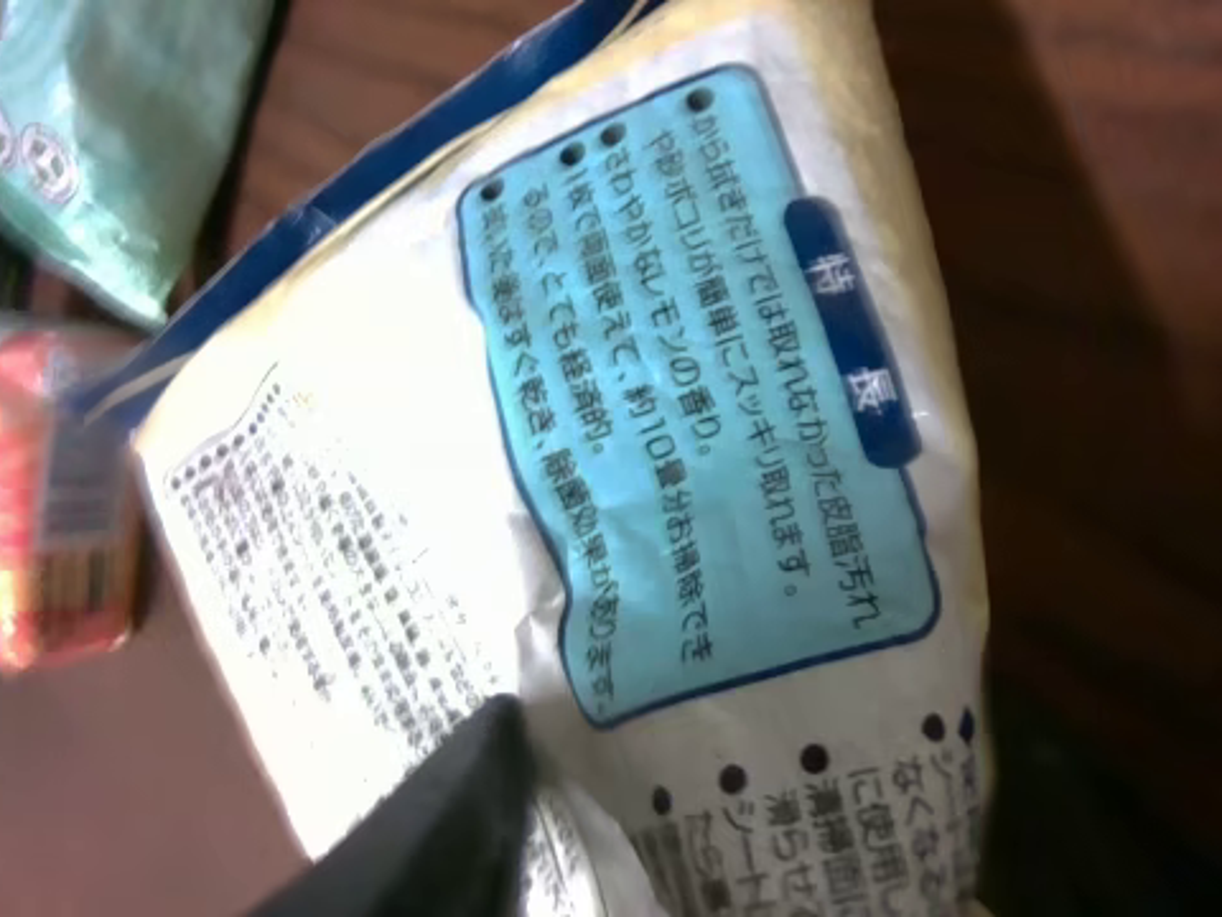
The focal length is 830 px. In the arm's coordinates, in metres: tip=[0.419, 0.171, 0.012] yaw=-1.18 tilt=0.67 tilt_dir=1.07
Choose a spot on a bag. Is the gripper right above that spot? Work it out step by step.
Bag: pixel (558, 441)
Spot straight below the gripper: (726, 757)
Error right in the picture: about -0.006 m
Error up in the picture: about 0.034 m
Picture right, in the arm's axes = (cos(yaw), sin(yaw)) = (cos(-1.18), sin(-1.18)) = (0.381, -0.925)
Picture up, in the arm's axes = (-sin(yaw), cos(yaw)) = (0.925, 0.381)
Move = error right * picture right + error up * picture up = -0.006 * (0.381, -0.925) + 0.034 * (0.925, 0.381) = (0.029, 0.019) m
Goal = tip + move = (0.419, 0.171) + (0.029, 0.019) = (0.448, 0.190) m
Length of the move = sqrt(0.029^2 + 0.019^2) = 0.035 m
Lined up (within 0.02 m)? 0.035 >= 0.02, so no
